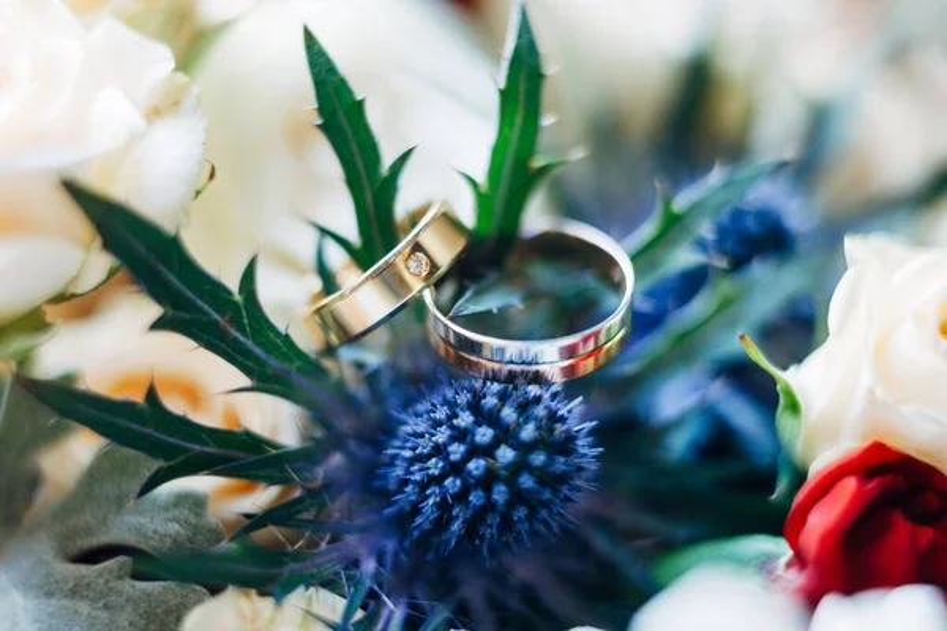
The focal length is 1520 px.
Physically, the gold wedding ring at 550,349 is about 2 cm in length.
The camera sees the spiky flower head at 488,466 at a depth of 14 cm.
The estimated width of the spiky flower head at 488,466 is 2 cm.
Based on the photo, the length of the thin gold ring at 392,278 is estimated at 2 cm.
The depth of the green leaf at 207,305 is 14 cm.
